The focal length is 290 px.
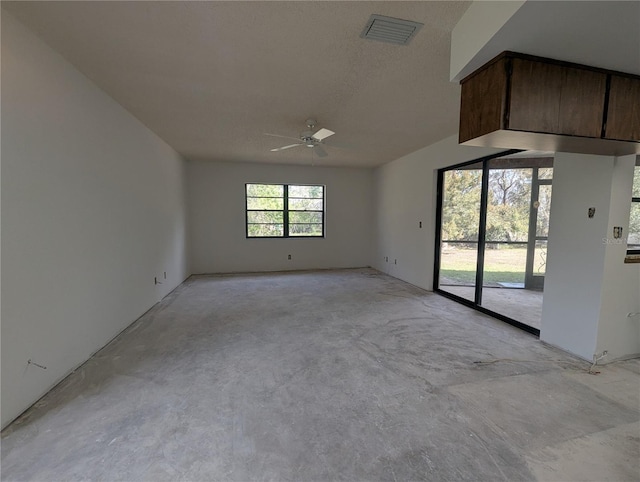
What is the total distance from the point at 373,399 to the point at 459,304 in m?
2.84

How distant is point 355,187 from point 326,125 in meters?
3.52

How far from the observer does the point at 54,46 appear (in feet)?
6.84

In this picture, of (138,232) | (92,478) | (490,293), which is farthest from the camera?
(490,293)

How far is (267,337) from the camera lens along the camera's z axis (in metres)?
3.11

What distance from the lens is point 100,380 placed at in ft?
7.43

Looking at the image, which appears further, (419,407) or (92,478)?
(419,407)

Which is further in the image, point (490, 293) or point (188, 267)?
point (188, 267)

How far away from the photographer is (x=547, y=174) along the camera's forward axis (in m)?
4.44

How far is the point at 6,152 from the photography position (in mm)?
1734

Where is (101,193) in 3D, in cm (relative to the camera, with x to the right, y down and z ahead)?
(-210, -46, 278)

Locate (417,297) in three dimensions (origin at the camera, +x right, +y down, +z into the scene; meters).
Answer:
(1.57, 0.91, 4.68)

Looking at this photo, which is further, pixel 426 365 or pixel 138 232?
pixel 138 232

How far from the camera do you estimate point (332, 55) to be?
2172mm

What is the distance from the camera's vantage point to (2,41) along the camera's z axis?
5.62 feet

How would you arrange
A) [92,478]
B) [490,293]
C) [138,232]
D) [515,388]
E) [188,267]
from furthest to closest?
[188,267] → [490,293] → [138,232] → [515,388] → [92,478]

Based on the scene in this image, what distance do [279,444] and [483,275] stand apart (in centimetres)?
364

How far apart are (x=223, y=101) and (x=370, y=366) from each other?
117 inches

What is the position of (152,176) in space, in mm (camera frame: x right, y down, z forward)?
(-2373, -914, 4105)

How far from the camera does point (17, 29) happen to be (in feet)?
5.95

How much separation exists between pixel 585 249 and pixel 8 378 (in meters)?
4.45

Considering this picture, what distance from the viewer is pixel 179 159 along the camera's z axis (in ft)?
18.4

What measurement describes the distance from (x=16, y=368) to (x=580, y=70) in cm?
392
